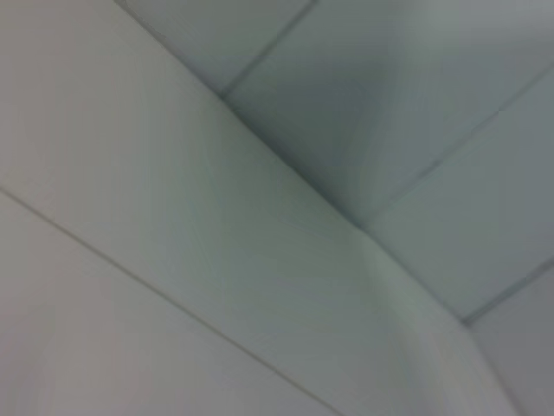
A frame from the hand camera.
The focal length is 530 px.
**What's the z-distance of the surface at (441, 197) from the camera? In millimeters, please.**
990

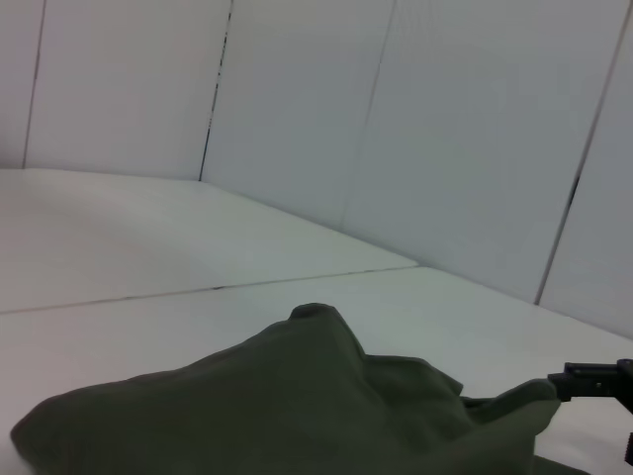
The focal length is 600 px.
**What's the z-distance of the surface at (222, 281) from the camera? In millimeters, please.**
669

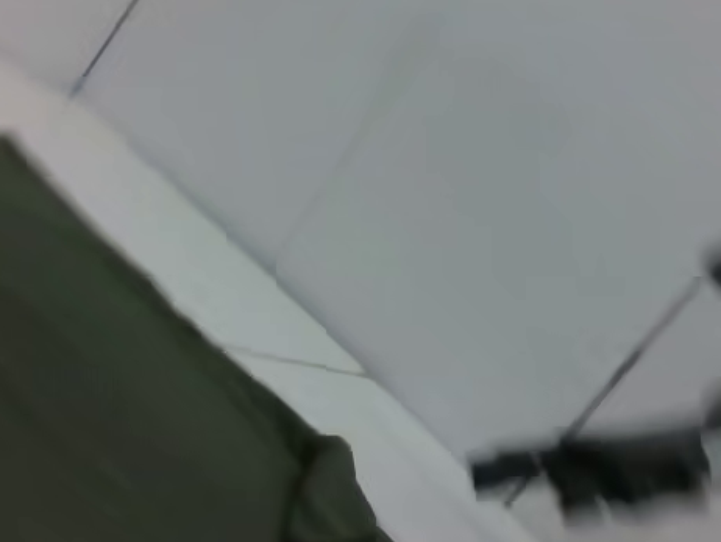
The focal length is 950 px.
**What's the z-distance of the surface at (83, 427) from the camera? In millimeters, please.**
462

